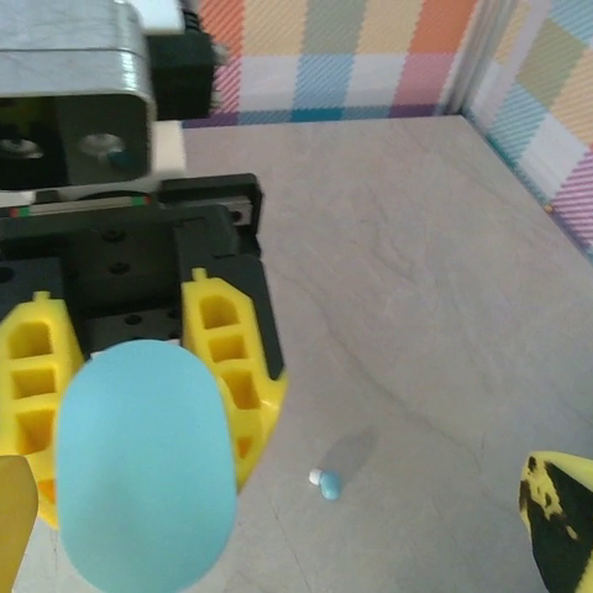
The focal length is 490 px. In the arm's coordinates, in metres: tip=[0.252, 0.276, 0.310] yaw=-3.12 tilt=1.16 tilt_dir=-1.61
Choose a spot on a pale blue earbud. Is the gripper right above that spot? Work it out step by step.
Pale blue earbud: pixel (328, 484)
Going straight down, the gripper lands: below the picture
Error right in the picture ≈ 0.082 m
Error up in the picture ≈ 0.100 m
Picture right, in the arm's axes = (cos(yaw), sin(yaw)) = (cos(-3.12), sin(-3.12)) = (-1.000, -0.022)
Picture up, in the arm's axes = (-sin(yaw), cos(yaw)) = (0.022, -1.000)
Move = error right × picture right + error up × picture up = 0.082 × (-1.000, -0.022) + 0.100 × (0.022, -1.000) = (-0.080, -0.102) m
Target = tip + move = (0.252, 0.276) + (-0.080, -0.102) = (0.172, 0.174) m
Length of the move = √((-0.080)² + (-0.102)²) = 0.130 m
Lined up (within 0.02 m)? 0.130 ≥ 0.02, so no
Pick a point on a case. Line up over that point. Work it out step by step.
Case: pixel (143, 465)
Going straight down, the gripper lands: below the picture
Error right in the picture ≈ -0.028 m
Error up in the picture ≈ 0.010 m
Picture right, in the arm's axes = (cos(yaw), sin(yaw)) = (cos(-3.12), sin(-3.12)) = (-1.000, -0.022)
Picture up, in the arm's axes = (-sin(yaw), cos(yaw)) = (0.022, -1.000)
Move = error right × picture right + error up × picture up = -0.028 × (-1.000, -0.022) + 0.010 × (0.022, -1.000) = (0.028, -0.009) m
Target = tip + move = (0.252, 0.276) + (0.028, -0.009) = (0.280, 0.267) m
Length of the move = √(0.028² + (-0.009)²) = 0.029 m
Lined up before the move (within 0.02 m)? 0.029 ≥ 0.02, so no
